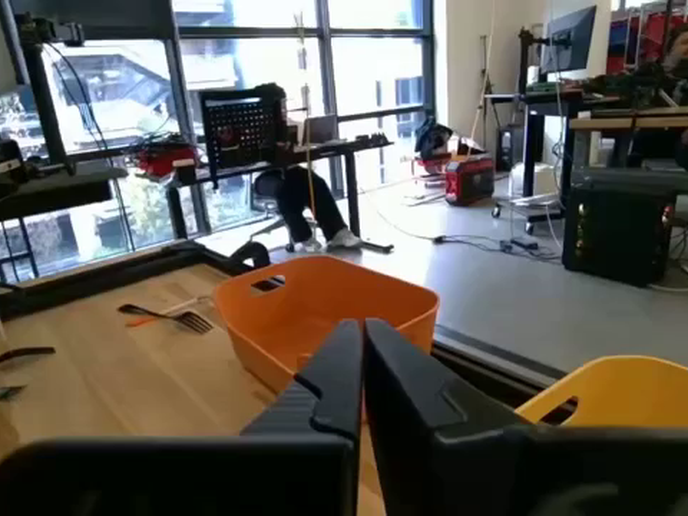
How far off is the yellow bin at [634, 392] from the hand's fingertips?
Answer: roughly 26.1 centimeters
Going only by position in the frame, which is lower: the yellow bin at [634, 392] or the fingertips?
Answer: the yellow bin at [634, 392]
